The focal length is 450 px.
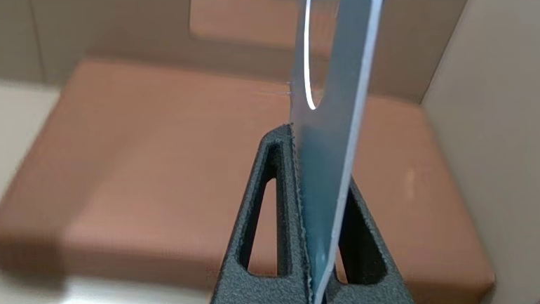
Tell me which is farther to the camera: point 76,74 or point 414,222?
point 76,74

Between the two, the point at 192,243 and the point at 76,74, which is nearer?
the point at 192,243

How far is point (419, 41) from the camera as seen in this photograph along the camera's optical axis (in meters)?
0.88

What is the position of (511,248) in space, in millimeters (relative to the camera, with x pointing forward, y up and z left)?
(624, -131, -327)

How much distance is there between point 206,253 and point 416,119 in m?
0.53

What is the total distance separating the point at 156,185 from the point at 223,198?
0.10 metres

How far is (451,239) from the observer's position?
0.67m

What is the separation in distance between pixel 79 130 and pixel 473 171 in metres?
0.63

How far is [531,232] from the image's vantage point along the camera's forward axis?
592 millimetres

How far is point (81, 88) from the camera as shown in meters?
0.78

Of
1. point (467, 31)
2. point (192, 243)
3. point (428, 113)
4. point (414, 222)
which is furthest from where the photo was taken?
point (428, 113)

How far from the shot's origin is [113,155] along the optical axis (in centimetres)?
67.2

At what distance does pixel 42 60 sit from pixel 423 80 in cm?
76.2

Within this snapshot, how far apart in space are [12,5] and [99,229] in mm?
503

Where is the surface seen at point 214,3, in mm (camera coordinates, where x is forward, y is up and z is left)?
(853, 277, 106)

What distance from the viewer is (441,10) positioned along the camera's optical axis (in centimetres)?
84.2

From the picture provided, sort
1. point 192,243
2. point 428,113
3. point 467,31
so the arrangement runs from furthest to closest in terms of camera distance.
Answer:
point 428,113
point 467,31
point 192,243

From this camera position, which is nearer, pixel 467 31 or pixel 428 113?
pixel 467 31

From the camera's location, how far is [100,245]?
22.21 inches

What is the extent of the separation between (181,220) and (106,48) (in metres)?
0.44

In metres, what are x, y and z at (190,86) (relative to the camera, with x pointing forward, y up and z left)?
(0.843, 0.120, 0.149)

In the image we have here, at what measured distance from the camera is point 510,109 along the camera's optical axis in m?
0.67

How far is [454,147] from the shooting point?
81.1 centimetres
